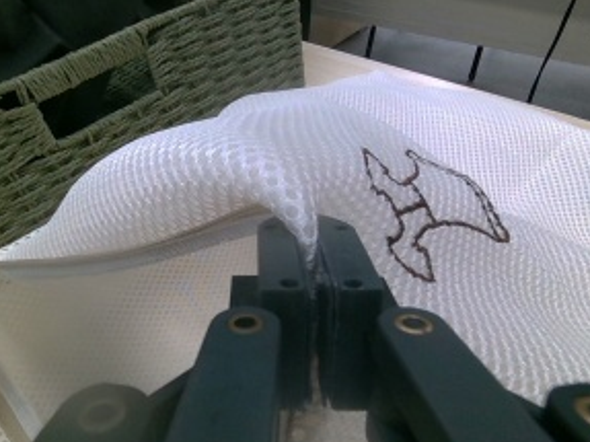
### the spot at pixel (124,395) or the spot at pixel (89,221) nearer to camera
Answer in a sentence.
The spot at pixel (124,395) is the nearer one.

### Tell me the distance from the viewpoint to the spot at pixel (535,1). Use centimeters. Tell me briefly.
Looks like 118.1 cm.

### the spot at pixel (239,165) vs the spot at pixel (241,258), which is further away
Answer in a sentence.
The spot at pixel (241,258) is further.

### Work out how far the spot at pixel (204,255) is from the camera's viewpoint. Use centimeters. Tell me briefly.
Roughly 15.9 cm from the viewpoint.

